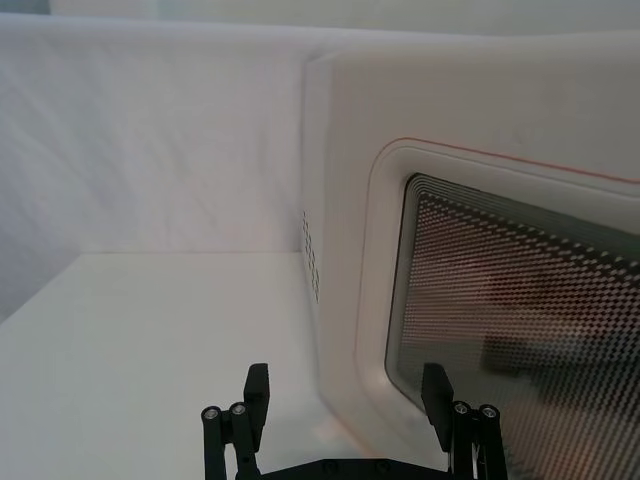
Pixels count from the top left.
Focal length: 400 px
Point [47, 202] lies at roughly 516 mm from the camera.
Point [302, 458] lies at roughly 263 mm from the camera.
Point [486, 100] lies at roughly 131 mm from the camera.
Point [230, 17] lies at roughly 545 mm from the camera.
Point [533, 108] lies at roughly 116 mm from the camera.
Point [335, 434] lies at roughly 283 mm from the camera.
